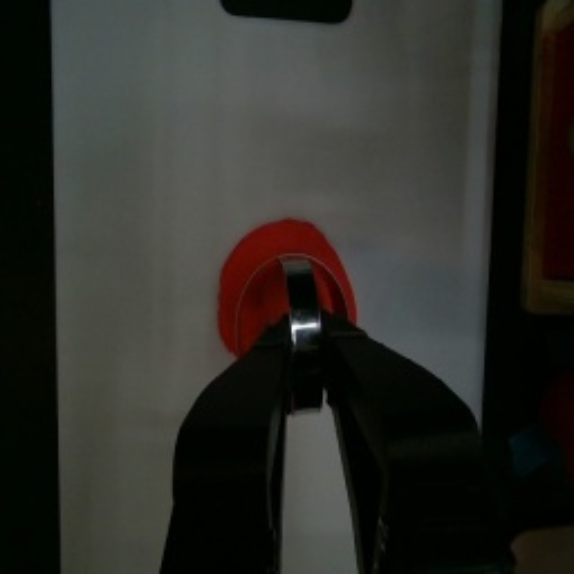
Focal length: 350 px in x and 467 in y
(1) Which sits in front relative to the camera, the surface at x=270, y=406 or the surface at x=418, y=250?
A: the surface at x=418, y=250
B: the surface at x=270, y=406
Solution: B
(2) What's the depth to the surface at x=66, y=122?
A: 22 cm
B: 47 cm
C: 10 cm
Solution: A
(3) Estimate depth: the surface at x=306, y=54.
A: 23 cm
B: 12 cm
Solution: A
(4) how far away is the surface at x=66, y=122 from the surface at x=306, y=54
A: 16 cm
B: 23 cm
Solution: A
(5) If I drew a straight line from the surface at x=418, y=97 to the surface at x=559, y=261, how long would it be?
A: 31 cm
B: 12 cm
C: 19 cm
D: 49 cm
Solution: B
